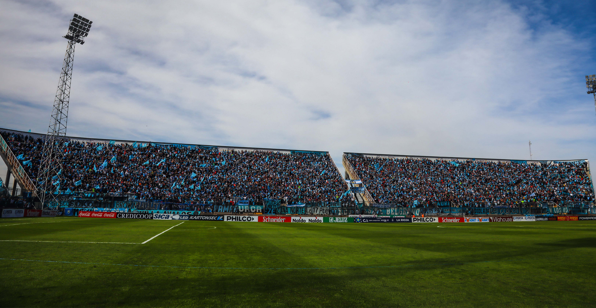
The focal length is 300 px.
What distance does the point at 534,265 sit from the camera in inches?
434

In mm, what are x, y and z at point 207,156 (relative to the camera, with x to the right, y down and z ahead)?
(-17597, 422, 58656)

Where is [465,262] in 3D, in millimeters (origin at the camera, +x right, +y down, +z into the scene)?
(6456, 4168, 11633)

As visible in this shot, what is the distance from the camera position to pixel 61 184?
44906mm

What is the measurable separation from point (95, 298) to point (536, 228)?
111 ft

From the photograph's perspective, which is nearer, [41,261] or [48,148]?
[41,261]

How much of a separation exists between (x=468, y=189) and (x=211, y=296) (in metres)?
64.4

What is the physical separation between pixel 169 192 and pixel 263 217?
1863 cm

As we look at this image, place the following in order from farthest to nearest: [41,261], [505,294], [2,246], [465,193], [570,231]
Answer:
[465,193] → [570,231] → [2,246] → [41,261] → [505,294]

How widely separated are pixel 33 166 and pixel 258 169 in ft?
113

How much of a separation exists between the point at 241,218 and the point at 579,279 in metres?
34.1

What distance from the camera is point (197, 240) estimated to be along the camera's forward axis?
16.3 meters

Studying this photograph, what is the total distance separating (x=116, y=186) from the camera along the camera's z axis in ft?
154

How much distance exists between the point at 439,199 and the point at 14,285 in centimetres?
5925

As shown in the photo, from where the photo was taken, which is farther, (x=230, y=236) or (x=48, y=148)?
(x=48, y=148)

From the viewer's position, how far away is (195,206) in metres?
41.4

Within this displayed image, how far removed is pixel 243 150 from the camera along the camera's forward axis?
2452 inches

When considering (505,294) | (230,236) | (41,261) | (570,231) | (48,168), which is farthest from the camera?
(48,168)

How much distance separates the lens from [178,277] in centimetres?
870

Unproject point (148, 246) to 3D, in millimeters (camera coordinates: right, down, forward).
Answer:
(-6759, 4188, 13648)

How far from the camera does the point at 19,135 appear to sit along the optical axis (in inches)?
1918

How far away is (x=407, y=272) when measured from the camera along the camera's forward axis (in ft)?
32.8

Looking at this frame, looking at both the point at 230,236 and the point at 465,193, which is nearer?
the point at 230,236
